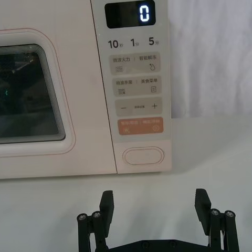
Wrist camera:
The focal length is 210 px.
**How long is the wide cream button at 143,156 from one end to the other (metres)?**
about 0.058 m

